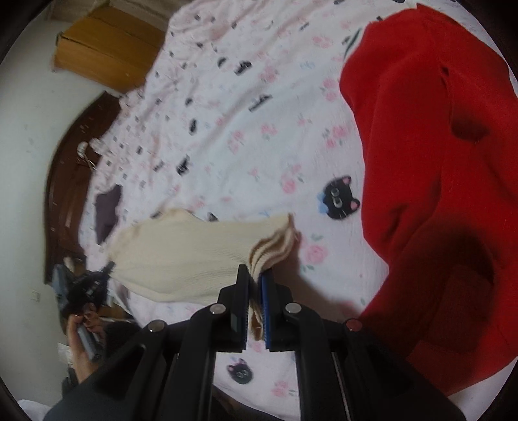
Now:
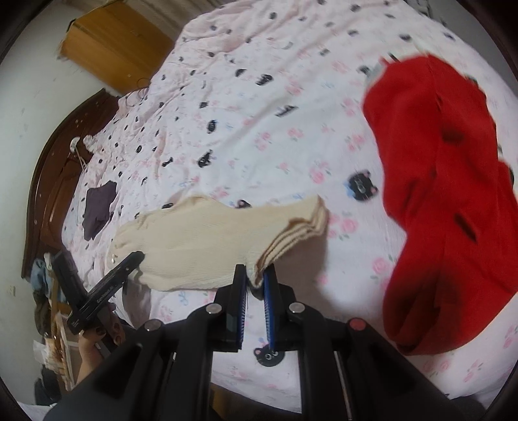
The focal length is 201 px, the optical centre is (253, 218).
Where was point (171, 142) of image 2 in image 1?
[162, 143]
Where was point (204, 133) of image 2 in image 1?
[186, 134]
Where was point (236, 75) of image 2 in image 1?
[219, 65]
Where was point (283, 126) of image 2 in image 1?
[256, 122]
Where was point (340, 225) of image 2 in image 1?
[307, 252]
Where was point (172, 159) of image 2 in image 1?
[162, 163]
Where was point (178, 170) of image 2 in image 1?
[163, 177]
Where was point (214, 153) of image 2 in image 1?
[191, 158]
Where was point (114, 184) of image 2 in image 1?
[120, 187]
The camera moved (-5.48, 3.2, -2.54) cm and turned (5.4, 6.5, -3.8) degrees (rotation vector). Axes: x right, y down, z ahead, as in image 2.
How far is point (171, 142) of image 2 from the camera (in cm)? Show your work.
Match in image 1: (162, 143)
Lens distortion: too large to triangulate
Estimated depth: about 45.4 cm
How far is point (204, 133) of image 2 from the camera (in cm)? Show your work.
Match in image 1: (186, 134)
Lens distortion: too large to triangulate
Estimated depth: about 35.9 cm
